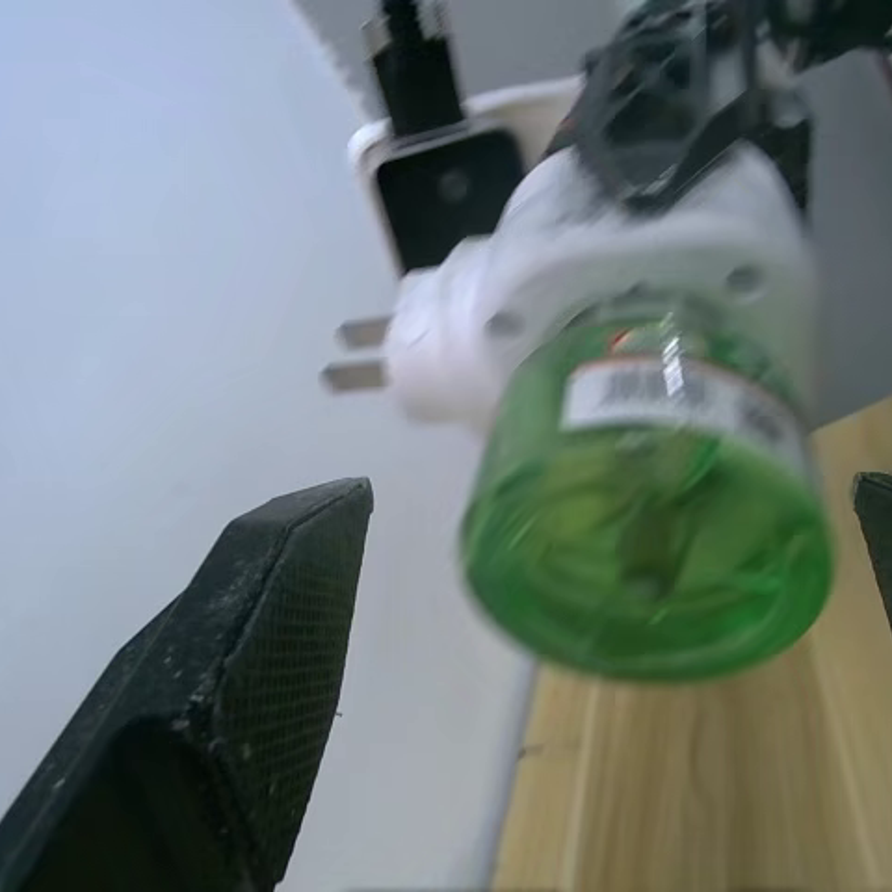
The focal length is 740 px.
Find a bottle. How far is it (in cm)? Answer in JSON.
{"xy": [643, 530], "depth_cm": 9.2}
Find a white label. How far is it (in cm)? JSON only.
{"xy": [694, 394], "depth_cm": 8.9}
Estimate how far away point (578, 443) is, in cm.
8.6
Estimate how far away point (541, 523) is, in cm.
9.2
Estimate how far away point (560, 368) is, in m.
0.100
